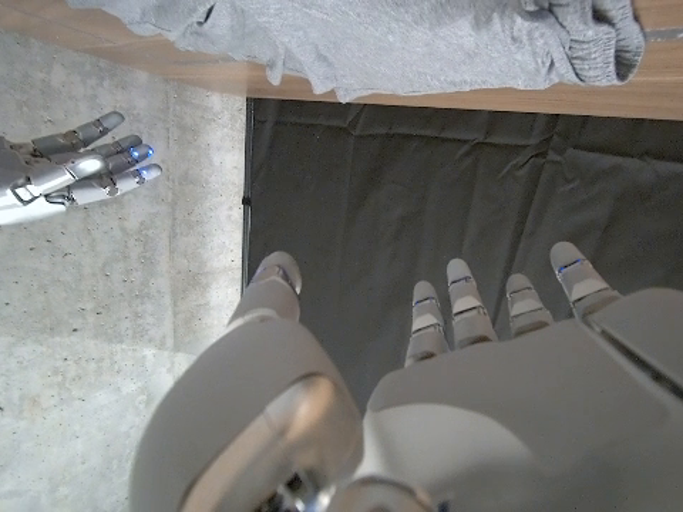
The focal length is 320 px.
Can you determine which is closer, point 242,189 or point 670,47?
point 670,47

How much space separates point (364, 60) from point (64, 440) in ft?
3.656

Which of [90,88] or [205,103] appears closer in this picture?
[90,88]

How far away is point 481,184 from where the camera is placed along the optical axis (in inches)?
21.05

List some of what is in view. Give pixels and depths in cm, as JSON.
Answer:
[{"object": "shorts", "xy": [393, 44], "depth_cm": 30.4}]

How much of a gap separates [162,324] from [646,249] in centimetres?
114.6

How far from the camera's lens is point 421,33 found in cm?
26.2

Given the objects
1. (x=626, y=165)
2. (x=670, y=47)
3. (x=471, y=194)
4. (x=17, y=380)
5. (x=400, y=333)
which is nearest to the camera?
(x=670, y=47)

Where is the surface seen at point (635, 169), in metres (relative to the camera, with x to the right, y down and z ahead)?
(0.419, -0.113, 0.406)

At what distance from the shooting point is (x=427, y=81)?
38.7cm

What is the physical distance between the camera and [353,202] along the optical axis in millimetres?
722

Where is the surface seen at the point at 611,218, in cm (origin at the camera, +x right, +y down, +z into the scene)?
(40.2, -5.2, 42.6)

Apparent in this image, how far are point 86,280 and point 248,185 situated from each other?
1.450ft

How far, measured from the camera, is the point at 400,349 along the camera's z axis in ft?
2.227

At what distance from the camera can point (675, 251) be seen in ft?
1.262

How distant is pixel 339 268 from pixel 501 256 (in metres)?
0.377

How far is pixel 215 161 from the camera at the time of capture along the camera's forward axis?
38.65 inches

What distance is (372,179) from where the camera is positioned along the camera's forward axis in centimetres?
68.3
